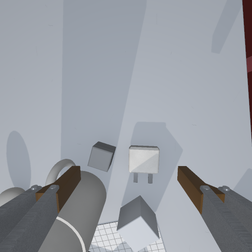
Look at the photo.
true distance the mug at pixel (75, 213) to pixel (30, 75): 7.9 in
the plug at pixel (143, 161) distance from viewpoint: 7.1 in
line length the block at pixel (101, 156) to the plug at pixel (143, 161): 2.3 in
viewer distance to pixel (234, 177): 7.3 in
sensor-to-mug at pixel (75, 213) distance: 5.3 in
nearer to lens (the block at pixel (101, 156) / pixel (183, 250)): the block at pixel (101, 156)
